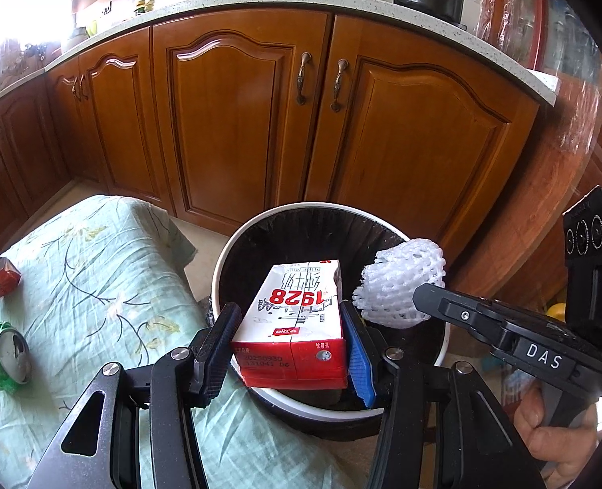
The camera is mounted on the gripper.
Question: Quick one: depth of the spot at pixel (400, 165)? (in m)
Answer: It's roughly 0.461 m from the lens.

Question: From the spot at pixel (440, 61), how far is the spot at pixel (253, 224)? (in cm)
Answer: Around 42.3 cm, point to point.

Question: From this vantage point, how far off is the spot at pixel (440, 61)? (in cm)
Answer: 28.7 cm or so.

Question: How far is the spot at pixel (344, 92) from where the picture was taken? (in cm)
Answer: Depth: 39.2 cm.

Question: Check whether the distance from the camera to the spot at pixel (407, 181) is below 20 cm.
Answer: Nope.

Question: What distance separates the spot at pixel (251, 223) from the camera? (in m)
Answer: About 0.207 m from the camera.

